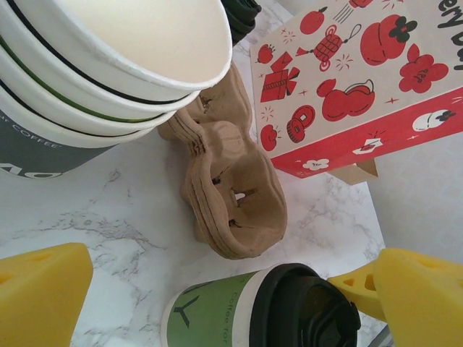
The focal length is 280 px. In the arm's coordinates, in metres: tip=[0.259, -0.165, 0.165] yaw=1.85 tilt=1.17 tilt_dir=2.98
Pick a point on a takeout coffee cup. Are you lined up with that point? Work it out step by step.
Takeout coffee cup: at (236, 311)
Where the gripper would land if it went straight down: (72, 284)
Error right in the picture ≈ 0.065 m
Error up in the picture ≈ -0.014 m
Picture right, in the arm's axes = (cos(yaw), sin(yaw)) = (cos(1.85), sin(1.85)) = (-0.276, 0.961)
Picture up, in the arm's axes = (-sin(yaw), cos(yaw)) = (-0.961, -0.276)
Move = error right × picture right + error up × picture up = 0.065 × (-0.276, 0.961) + (-0.014) × (-0.961, -0.276) = (-0.004, 0.066) m
Target = tip + move = (0.259, -0.165) + (-0.004, 0.066) = (0.255, -0.099) m
Length of the move = √((-0.004)² + 0.066²) = 0.066 m
Lined up (within 0.02 m)? 0.066 ≥ 0.02, so no
